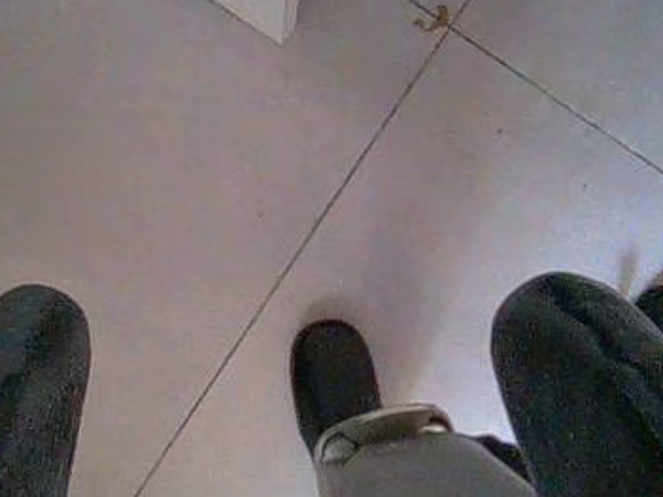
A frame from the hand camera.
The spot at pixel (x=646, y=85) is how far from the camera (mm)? 643 millimetres.
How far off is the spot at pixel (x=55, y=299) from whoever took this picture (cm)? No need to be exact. 10 centimetres.
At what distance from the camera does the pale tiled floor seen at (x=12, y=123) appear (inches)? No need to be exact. 24 inches.
